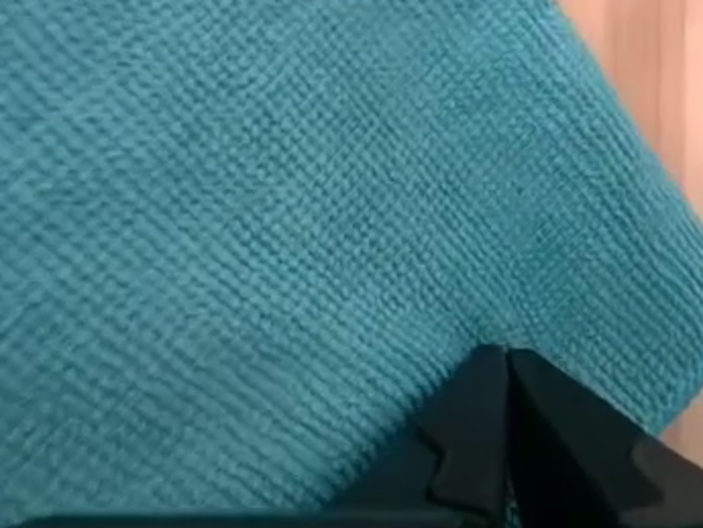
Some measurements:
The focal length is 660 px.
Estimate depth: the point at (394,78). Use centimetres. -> 10.5 cm.
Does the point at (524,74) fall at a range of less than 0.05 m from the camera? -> Nope.
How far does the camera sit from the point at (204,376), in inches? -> 3.6 in.
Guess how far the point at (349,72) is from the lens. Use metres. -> 0.103 m.
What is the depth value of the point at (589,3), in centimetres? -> 12.3 cm.
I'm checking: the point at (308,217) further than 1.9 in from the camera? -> Yep.
